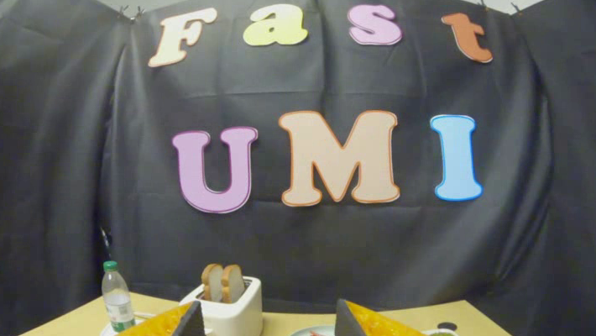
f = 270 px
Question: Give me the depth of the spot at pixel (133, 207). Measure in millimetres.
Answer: 870

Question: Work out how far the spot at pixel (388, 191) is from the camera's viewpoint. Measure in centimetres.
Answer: 77.9

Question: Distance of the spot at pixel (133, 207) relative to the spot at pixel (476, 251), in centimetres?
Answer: 120.0

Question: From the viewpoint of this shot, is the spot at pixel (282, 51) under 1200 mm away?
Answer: Yes.

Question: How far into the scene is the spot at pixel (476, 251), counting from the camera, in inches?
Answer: 27.8

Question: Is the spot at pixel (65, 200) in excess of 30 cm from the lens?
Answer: Yes.

